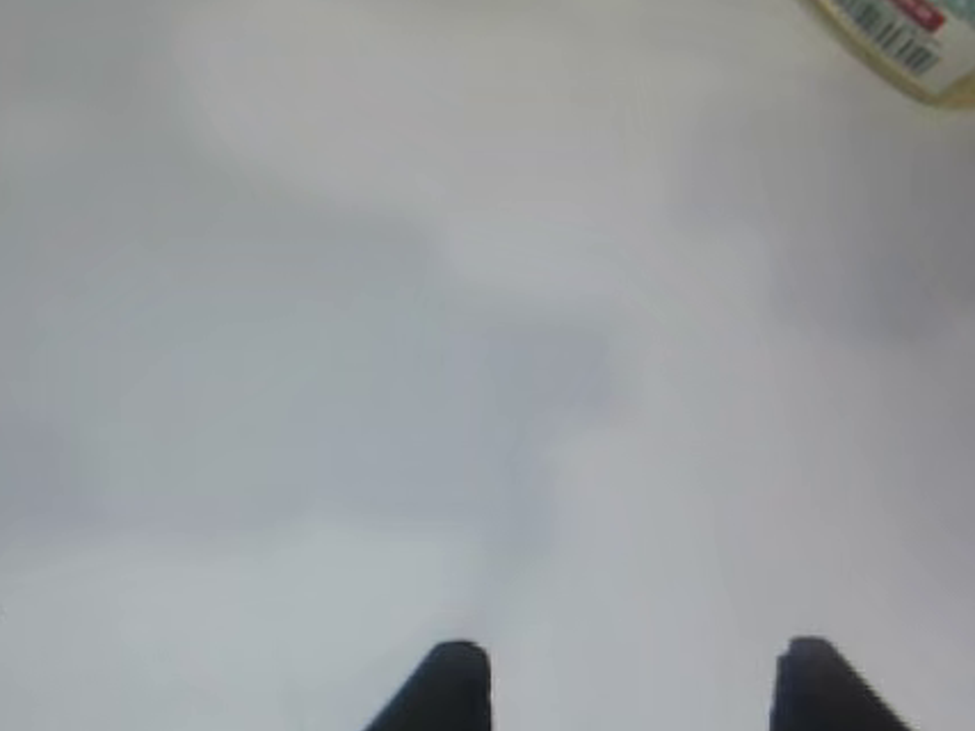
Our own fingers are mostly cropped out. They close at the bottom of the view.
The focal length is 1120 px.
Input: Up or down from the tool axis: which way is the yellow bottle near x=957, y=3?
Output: up
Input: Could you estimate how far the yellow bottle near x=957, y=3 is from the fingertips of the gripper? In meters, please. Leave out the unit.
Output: 0.129
